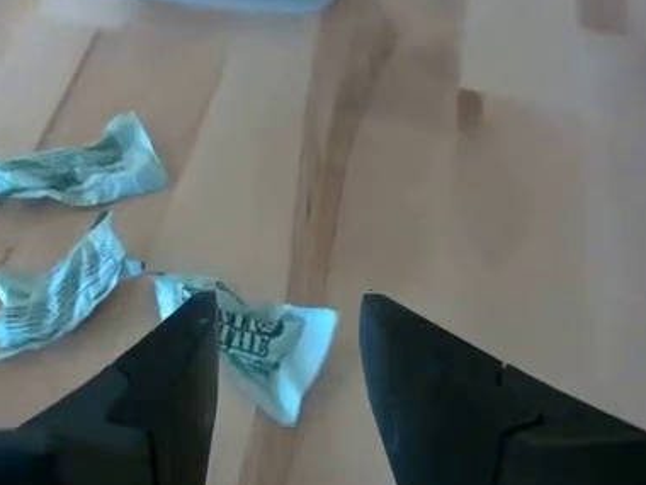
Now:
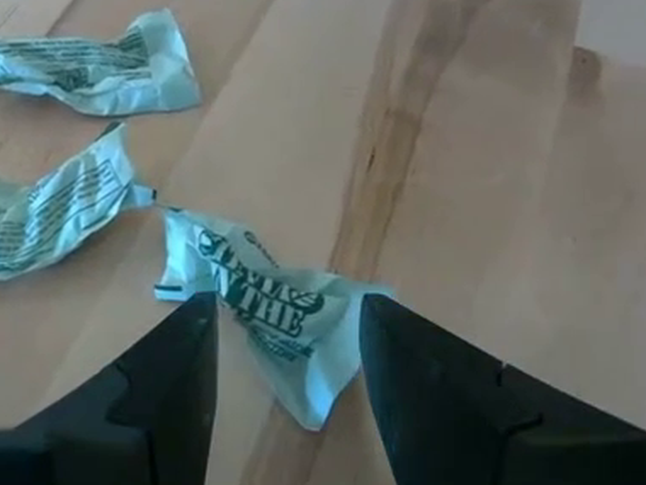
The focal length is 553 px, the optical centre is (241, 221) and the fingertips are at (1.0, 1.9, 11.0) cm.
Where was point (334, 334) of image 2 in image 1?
[296, 349]
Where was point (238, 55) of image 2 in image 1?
[194, 139]
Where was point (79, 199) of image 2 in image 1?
[86, 278]
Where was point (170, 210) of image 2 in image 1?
[157, 274]
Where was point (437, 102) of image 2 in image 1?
[357, 152]
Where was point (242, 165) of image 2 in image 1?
[208, 229]
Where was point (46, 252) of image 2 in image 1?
[66, 322]
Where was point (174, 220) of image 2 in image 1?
[160, 282]
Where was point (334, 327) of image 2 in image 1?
[294, 345]
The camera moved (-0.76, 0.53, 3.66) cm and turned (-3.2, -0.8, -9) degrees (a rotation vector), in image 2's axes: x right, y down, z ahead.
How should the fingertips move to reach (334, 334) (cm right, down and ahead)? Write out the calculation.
Match in image 1: (296, 349)
Lens distortion: small
Corrected for the turn = (296, 349) rotated by (3.2, 0.8, 9) degrees = (285, 325)
Parallax in x = 285 - 334 = -49 px
Pixels from centre = 285 - 241 = 44 px
Depth = (focal length * move right - pixels from centre * move ahead) / parallax = (553 * (-0.76) - 44 * 3.66) / (-49) = (-420.28 - 161.04) / (-49) = -581.32 / (-49) = 11.9 cm
Right of the camera = (x - centre x) * depth / focal length = (334 - 241) * 11.9 / 553 = 2.0 cm
Down from the camera = (y - centre y) * depth / focal length = (334 - 221) * 11.9 / 553 = 2.4 cm
Offset = (right, down, depth) - fingertips = (2.0, 2.4, 11.9) - (1.0, 1.9, 11.0) = (1.0, 0.5, 0.9) cm
Between the fingers? maybe
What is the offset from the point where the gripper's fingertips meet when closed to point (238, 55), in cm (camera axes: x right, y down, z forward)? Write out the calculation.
Match in image 1: (194, 139)
Lens distortion: small
Corrected for the turn = (194, 139) rotated by (3.2, 0.8, 9) degrees = (217, 102)
Parallax in y = 102 - 55 = 47 px
Pixels from centre = 102 - 221 = -119 px
Depth = (focal length * move down - pixels from centre * move ahead) / parallax = (553 * 0.53 - (-119) * 3.66) / 47 = (293.09 - (-435.54)) / 47 = 728.63 / 47 = 15.5 cm
Right of the camera = (x - centre x) * depth / focal length = (238 - 241) * 15.5 / 553 = -0.1 cm
Down from the camera = (y - centre y) * depth / focal length = (55 - 221) * 15.5 / 553 = -4.7 cm
Offset = (right, down, depth) - fingertips = (-0.1, -4.7, 15.5) - (1.0, 1.9, 11.0) = (-1.1, -6.6, 4.5) cm
Between the fingers? no
